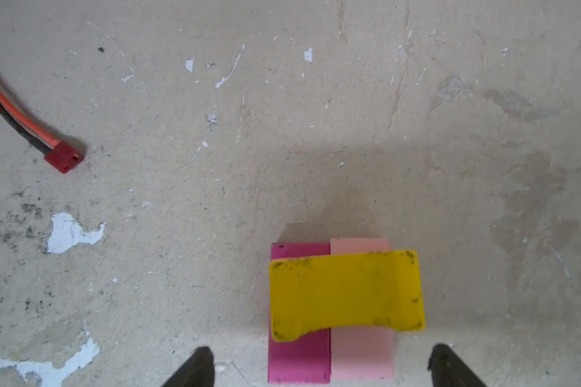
| the tower at (346, 295) distance along gripper axis | 2.2cm |
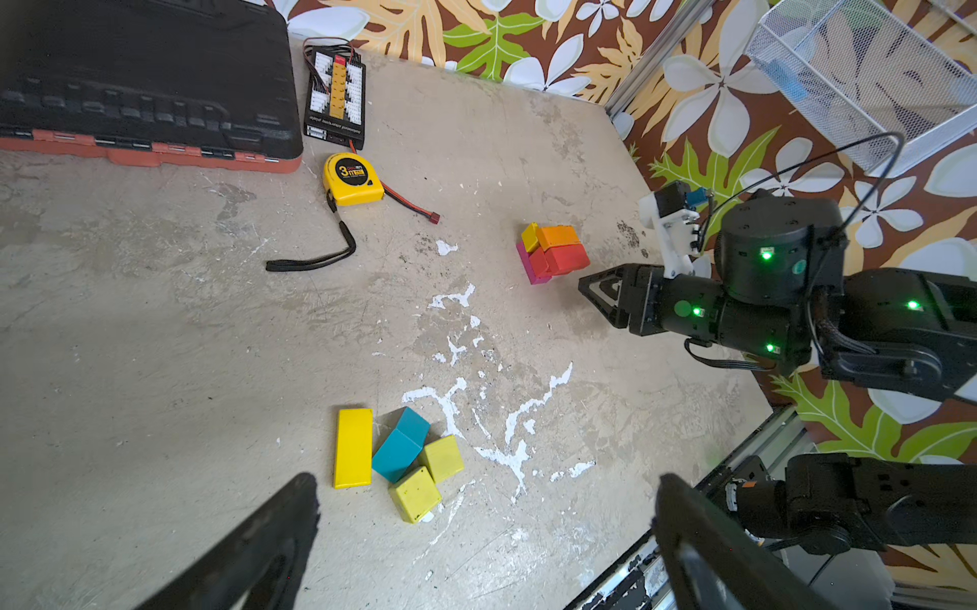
| the teal block at (401, 443) distance along gripper axis | 15.5cm |
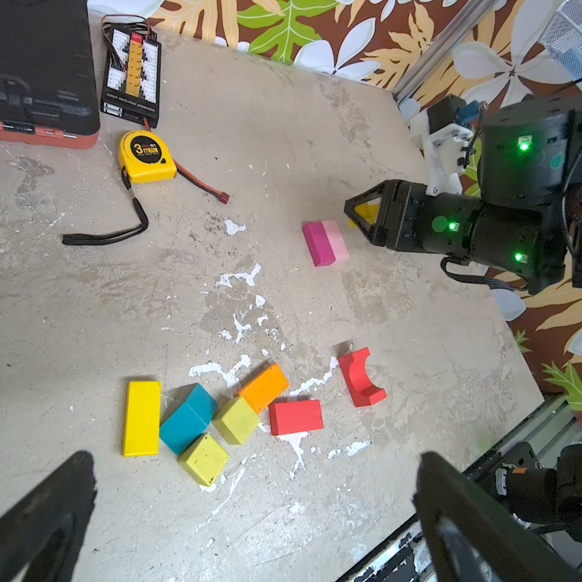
| the red arch at (361, 377) distance along gripper axis | 26.2cm |
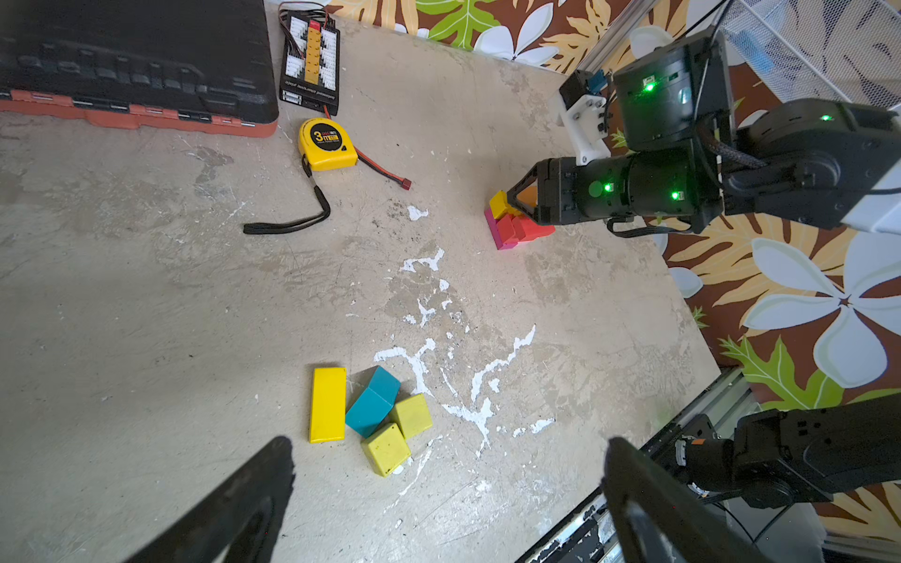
| the tower at (512, 228) distance along gripper axis | 34.8cm |
